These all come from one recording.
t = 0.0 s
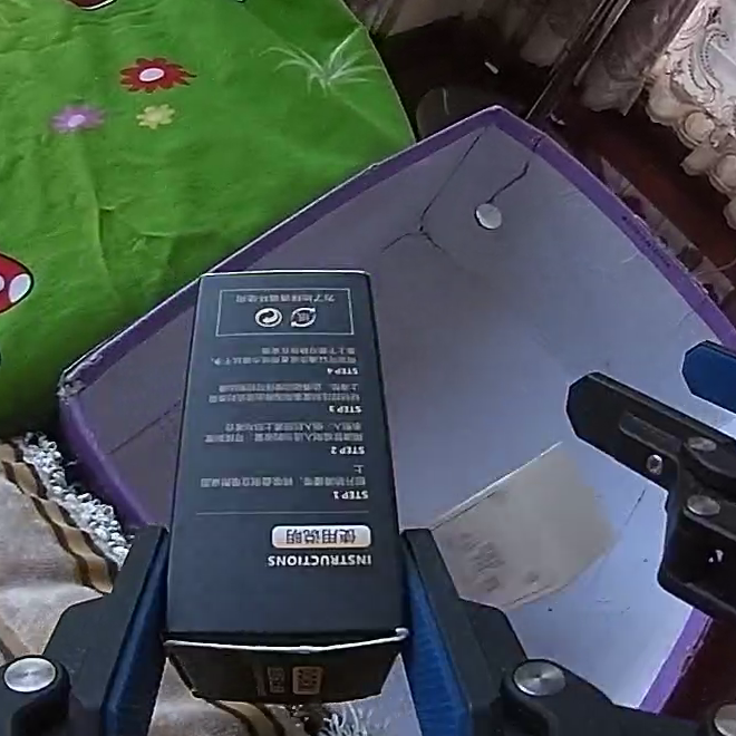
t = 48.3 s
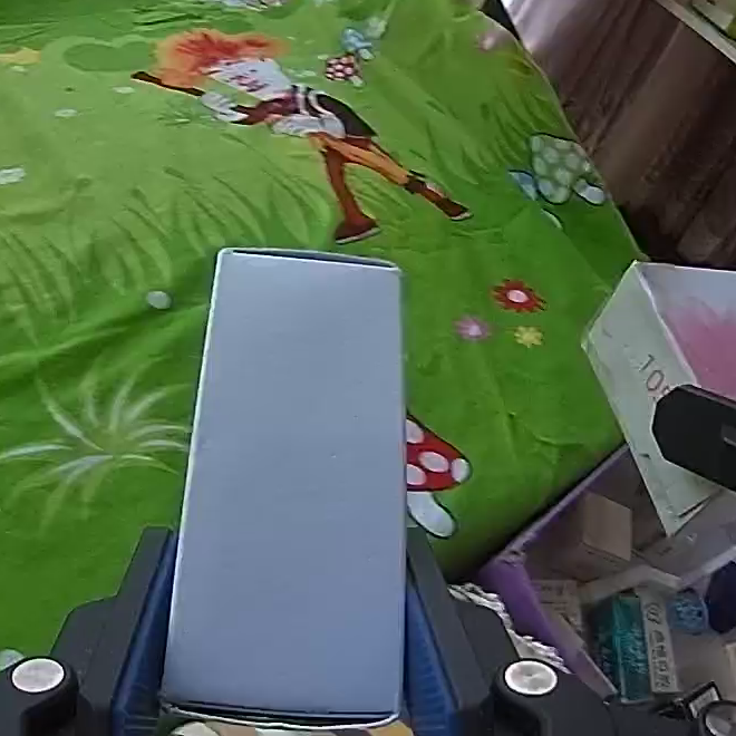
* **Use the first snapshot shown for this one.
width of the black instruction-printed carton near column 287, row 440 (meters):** 0.04
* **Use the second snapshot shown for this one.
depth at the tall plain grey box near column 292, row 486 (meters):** 0.11
